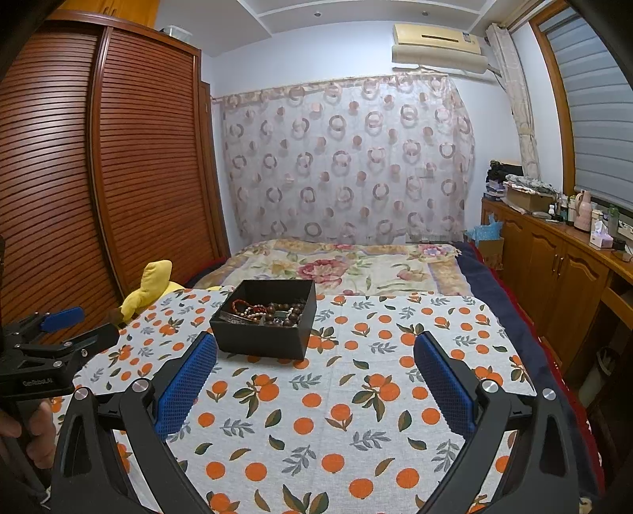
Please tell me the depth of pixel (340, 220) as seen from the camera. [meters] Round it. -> 2.16
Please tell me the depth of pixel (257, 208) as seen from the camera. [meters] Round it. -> 2.27
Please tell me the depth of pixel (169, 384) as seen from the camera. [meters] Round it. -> 0.07
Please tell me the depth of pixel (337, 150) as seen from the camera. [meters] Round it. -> 1.93
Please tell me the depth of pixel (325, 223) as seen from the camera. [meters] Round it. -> 2.19
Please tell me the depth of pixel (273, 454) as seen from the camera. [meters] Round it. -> 0.18
